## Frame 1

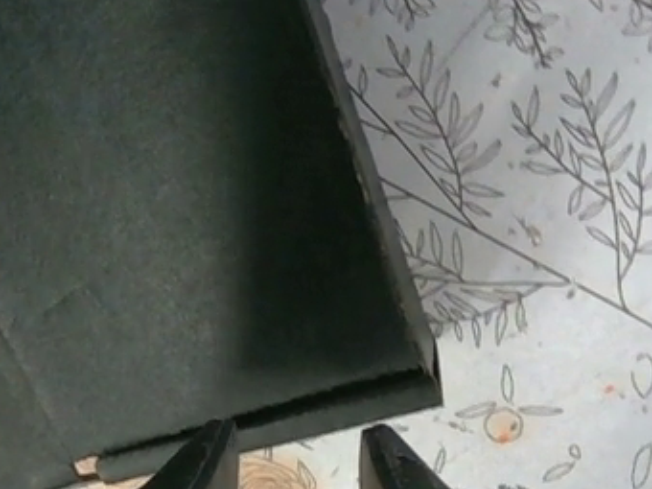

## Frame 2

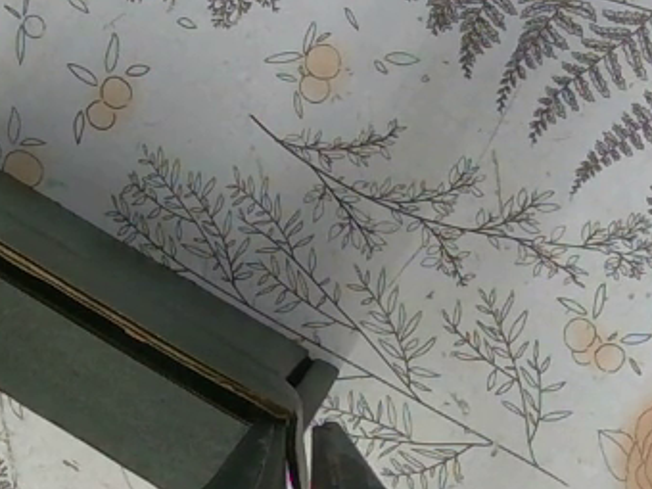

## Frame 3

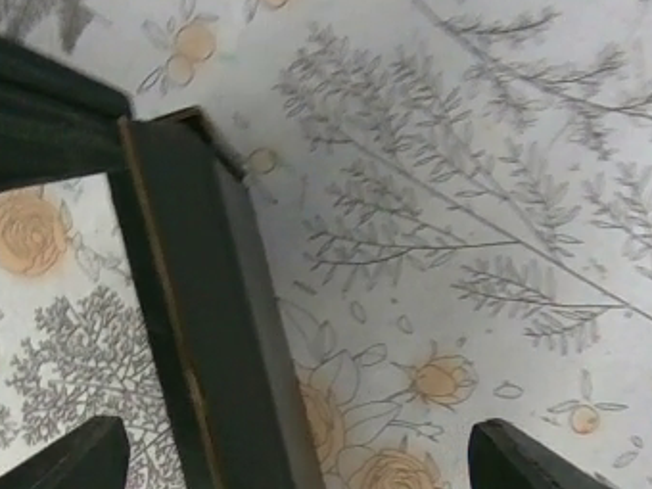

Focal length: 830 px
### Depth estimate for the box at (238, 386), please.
Estimated at 169 mm.

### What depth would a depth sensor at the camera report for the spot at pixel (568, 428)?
About 264 mm from the camera.

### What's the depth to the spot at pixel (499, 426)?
140 mm, roughly.

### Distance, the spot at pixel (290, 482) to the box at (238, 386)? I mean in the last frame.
Looks like 25 mm.

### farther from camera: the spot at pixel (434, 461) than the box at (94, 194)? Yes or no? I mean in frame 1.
yes

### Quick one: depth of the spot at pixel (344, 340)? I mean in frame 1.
Approximately 163 mm.

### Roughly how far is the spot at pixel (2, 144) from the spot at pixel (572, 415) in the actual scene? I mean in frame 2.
~185 mm

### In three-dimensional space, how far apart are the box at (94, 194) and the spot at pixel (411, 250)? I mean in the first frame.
About 69 mm, straight-line.

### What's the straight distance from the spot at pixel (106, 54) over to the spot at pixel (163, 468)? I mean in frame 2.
I'd say 133 mm.

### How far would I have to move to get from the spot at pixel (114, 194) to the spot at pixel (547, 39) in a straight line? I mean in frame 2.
They're about 130 mm apart.

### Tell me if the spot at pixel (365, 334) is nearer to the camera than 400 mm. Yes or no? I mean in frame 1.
yes

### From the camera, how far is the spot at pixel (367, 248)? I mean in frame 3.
Approximately 268 mm.

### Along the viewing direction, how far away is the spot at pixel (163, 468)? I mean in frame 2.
164 mm from the camera.

